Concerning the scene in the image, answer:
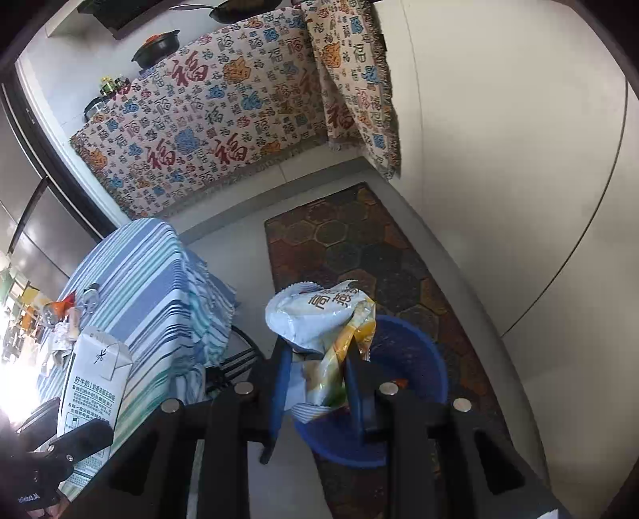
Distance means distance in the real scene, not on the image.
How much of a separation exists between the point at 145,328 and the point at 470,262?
0.617 m

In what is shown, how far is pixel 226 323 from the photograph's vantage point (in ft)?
1.830

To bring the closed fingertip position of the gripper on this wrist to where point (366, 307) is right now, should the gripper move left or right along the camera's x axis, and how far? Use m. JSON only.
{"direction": "right", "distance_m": 0.024}

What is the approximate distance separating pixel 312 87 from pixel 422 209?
0.555 m

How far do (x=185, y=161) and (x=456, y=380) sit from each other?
1.088 metres

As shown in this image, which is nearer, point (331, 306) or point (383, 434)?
point (383, 434)

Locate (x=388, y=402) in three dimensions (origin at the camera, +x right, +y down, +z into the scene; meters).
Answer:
(0.024, 0.040, 0.069)

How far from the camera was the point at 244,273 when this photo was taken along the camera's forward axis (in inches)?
34.72

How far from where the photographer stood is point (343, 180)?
102.1 cm

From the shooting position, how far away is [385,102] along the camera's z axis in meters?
0.494

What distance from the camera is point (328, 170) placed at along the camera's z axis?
0.964 meters

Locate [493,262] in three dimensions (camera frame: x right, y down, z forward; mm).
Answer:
(354, -26, 396)

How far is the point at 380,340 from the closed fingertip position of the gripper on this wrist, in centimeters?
35.6

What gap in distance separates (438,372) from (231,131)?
0.894 meters

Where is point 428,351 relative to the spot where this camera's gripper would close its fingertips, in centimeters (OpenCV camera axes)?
(17.5, 7.9, 21.0)

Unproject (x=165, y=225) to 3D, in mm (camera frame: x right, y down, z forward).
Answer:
(-266, -90, 376)

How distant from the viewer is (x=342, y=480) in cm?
43.5

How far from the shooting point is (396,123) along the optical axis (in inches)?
20.98

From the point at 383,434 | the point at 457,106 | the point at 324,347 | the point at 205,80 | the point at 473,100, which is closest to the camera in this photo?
the point at 383,434

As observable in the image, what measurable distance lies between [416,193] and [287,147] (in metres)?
0.504

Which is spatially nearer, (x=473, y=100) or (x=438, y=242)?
(x=473, y=100)

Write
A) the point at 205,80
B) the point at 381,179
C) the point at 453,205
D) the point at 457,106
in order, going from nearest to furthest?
the point at 457,106, the point at 453,205, the point at 205,80, the point at 381,179

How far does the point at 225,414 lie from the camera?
61mm

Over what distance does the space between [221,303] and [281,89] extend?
0.708 m

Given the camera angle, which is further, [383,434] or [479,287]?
[479,287]

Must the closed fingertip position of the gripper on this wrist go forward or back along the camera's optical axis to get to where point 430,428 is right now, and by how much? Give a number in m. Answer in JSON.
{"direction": "back", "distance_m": 0.069}

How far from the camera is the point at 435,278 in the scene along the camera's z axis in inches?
25.94
